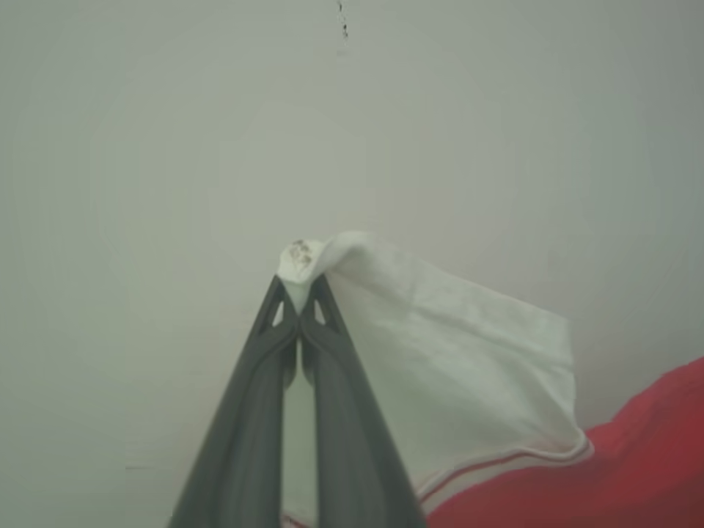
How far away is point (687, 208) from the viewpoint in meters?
0.397

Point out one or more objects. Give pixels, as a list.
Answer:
- garment (467, 351)

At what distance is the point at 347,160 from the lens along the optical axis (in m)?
0.296

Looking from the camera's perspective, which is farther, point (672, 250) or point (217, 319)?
point (672, 250)

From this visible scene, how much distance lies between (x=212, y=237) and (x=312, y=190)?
0.090m

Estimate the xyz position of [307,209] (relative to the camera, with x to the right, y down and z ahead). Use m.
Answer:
(-0.036, -0.046, 0.294)

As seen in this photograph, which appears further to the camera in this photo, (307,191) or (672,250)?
(672,250)

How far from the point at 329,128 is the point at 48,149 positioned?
8.50 inches

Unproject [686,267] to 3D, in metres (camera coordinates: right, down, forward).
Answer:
(0.372, 0.004, 0.421)

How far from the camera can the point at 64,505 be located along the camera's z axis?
280mm

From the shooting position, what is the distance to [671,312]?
1.383ft

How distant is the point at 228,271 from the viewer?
28.4cm

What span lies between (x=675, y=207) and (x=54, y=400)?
61.8cm

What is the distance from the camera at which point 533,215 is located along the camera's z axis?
0.346m

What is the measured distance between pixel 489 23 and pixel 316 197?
21.5 centimetres

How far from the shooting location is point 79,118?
0.240 m

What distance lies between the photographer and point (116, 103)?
9.65 inches

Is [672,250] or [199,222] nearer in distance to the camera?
[199,222]
